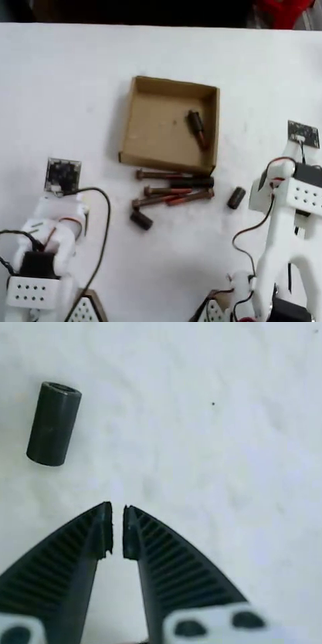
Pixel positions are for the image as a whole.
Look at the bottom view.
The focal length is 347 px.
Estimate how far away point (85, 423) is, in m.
0.163
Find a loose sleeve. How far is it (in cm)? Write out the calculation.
Location: (52, 424)
Edges: (34, 420), (73, 429)
Size in pixels = √((73 - 34)² + (429 - 420)²) = 40 px
Actual size ≈ 1.7 cm
Distance from the camera = focal length · actual size / size in pixels = 347 · 1.7 / 40 = 14.7 cm
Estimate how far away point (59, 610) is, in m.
0.084
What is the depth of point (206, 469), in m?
0.168
